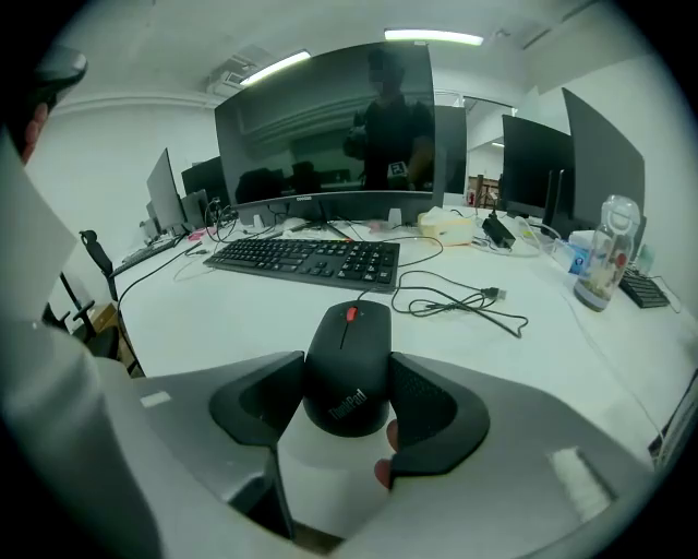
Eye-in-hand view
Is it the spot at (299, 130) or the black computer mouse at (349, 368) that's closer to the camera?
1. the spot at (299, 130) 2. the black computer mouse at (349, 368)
2

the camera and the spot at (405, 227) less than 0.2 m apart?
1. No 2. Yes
1

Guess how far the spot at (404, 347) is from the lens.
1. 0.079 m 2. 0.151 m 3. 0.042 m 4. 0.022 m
2

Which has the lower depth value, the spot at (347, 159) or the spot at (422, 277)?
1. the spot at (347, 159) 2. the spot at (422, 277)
2

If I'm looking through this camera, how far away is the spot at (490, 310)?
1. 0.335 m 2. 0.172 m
2

